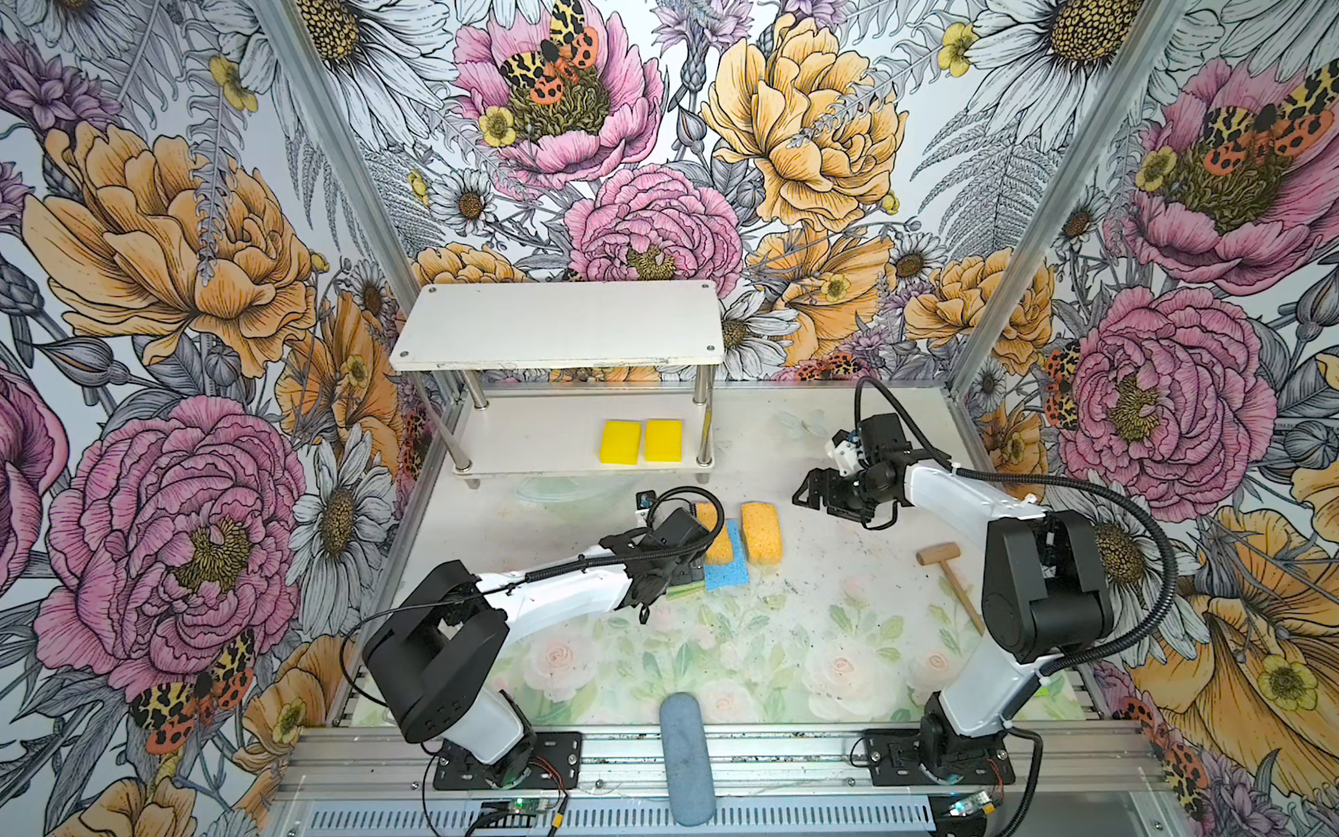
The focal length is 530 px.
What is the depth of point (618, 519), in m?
1.018
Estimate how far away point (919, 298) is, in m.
1.118
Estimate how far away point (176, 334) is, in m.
0.593
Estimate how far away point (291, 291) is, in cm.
77.0
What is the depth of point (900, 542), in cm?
98.5
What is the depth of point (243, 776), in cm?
67.5
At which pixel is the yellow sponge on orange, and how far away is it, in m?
(620, 439), 1.042 m
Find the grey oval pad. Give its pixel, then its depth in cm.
(688, 768), 71.7 cm
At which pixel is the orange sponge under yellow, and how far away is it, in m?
(761, 521), 0.977 m
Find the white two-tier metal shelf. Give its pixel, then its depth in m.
(509, 376), 1.281 m
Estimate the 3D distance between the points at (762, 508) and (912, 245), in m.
0.586
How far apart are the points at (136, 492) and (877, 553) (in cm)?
102.3
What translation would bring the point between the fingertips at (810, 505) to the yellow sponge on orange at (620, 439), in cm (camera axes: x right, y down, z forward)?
-35.3, -11.9, 8.6
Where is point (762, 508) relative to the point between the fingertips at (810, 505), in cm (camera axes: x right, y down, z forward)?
-8.0, 1.1, 4.1
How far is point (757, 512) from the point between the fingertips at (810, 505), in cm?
9.8
